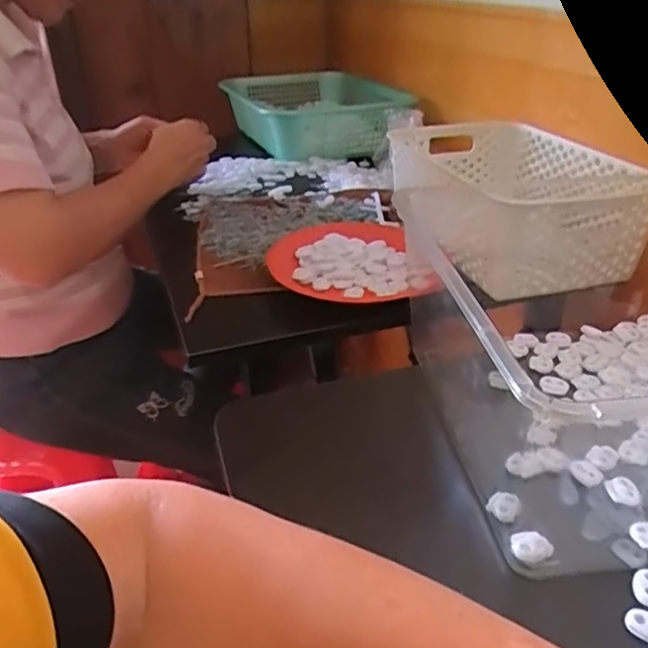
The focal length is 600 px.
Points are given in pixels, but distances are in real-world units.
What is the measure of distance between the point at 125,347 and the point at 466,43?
855 millimetres

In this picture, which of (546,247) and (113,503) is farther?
(546,247)

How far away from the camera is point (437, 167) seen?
85.1 centimetres

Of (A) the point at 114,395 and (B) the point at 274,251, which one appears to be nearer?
(B) the point at 274,251

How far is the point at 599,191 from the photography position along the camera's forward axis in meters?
0.555

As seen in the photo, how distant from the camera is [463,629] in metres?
0.228

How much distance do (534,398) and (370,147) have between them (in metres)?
0.935

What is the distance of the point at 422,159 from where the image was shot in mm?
837

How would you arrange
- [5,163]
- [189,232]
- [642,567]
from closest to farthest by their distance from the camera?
[642,567] → [5,163] → [189,232]

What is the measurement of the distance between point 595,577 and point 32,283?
666mm

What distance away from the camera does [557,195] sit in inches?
23.41

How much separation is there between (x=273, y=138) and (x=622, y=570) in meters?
0.905

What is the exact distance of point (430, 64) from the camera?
1217 millimetres

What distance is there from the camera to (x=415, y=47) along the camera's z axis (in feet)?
3.969

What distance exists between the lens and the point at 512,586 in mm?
361

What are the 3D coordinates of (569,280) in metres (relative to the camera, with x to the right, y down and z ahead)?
(0.256, -0.046, 0.625)

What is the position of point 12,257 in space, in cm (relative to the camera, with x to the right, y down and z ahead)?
(-35.7, -7.6, 68.5)

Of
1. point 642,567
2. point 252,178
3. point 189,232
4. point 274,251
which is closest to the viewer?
point 642,567

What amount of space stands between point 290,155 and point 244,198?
0.203 meters

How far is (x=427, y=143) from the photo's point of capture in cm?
84.1

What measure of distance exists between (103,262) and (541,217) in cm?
58.7

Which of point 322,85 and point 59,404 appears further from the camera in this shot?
point 322,85

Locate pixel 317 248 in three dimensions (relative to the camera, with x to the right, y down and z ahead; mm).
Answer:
(-8, -90, 711)
